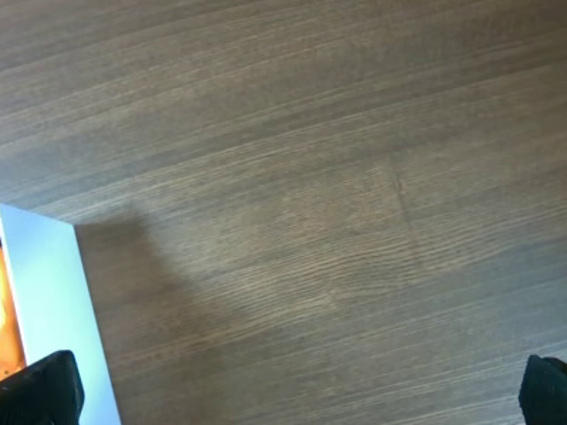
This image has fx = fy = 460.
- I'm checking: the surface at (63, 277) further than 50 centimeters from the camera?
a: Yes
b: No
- b: No
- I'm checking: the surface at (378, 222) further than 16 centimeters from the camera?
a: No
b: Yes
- b: Yes
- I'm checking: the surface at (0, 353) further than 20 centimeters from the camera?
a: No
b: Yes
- b: Yes
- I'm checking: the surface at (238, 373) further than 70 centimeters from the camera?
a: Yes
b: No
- b: No
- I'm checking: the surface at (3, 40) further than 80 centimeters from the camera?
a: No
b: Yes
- a: No
